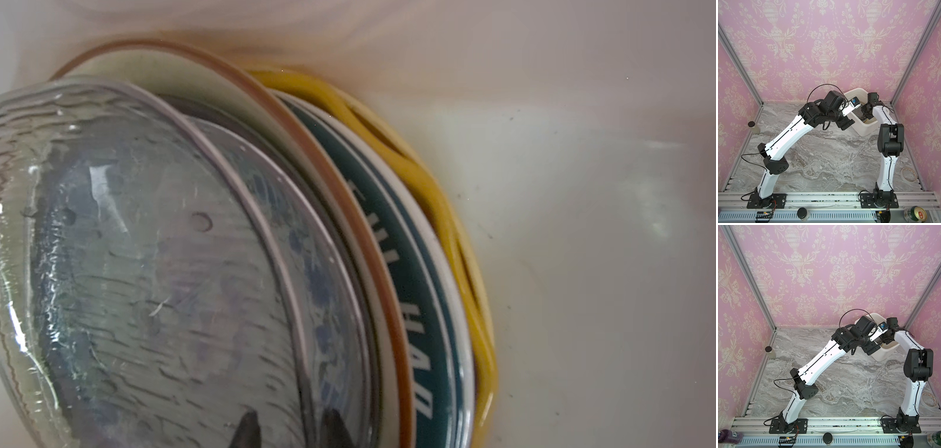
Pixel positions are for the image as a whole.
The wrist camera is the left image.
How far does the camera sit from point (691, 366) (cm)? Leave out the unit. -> 14.4
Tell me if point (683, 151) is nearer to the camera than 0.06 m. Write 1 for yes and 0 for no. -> 0
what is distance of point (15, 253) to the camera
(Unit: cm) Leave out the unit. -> 14.0
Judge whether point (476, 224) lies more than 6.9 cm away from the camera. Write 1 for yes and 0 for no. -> 1
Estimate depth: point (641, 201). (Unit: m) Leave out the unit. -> 0.139
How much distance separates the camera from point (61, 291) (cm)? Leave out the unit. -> 14.2
